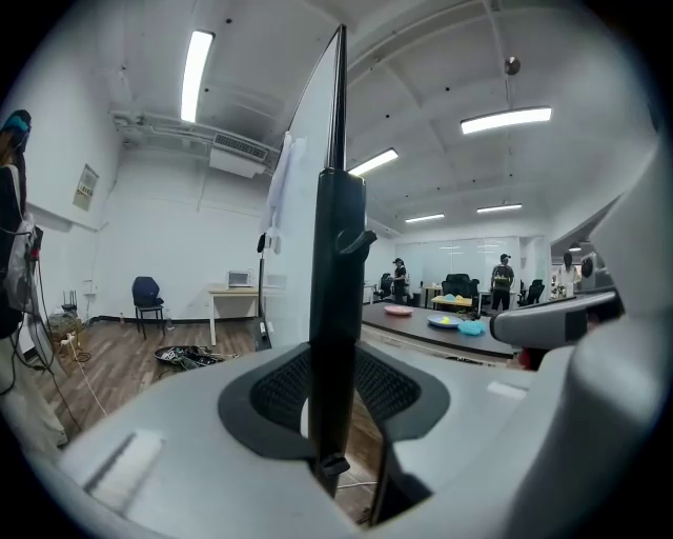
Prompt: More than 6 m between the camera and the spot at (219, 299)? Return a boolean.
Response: false

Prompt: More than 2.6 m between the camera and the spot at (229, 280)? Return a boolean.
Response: false

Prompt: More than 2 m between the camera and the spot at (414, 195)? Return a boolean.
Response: true

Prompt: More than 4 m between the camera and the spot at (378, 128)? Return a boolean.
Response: false

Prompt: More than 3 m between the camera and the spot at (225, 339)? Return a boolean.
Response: false

